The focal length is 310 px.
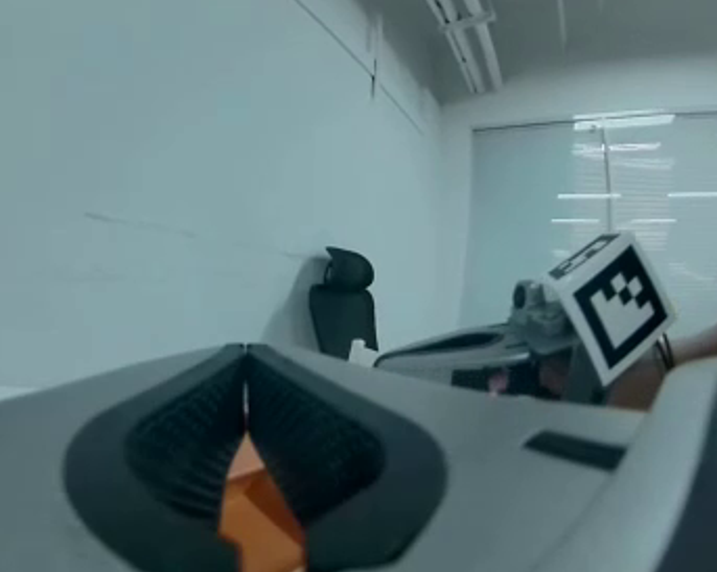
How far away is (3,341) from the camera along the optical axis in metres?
0.42

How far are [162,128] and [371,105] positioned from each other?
1.27 meters

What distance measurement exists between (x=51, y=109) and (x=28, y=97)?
0.199ft

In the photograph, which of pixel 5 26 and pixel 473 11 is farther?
pixel 473 11

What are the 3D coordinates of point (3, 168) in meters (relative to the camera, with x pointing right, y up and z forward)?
(-0.703, 0.192, 0.340)

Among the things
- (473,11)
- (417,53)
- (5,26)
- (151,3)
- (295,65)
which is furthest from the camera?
(417,53)

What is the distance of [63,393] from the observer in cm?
6.1

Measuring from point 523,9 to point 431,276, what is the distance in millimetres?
2680

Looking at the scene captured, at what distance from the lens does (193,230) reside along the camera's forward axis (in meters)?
0.80

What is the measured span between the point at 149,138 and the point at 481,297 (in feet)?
8.53

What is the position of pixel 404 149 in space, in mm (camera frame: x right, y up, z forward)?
(343, 884, 2032)

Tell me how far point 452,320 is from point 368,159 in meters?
1.62

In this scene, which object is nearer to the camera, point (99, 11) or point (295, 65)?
point (99, 11)

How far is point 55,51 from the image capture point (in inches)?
13.51

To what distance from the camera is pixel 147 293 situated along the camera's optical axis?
71.8 centimetres

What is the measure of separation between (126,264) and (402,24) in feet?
8.34

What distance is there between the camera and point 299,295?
4.257ft

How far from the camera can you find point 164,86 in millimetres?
610

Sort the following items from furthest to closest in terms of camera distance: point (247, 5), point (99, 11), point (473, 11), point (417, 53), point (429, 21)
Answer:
point (429, 21), point (417, 53), point (473, 11), point (247, 5), point (99, 11)

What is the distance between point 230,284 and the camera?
38.09 inches

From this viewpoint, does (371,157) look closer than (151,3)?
No

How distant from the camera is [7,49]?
0.25 meters

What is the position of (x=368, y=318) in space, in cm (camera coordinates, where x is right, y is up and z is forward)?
(4.9, -15.0, 155.0)
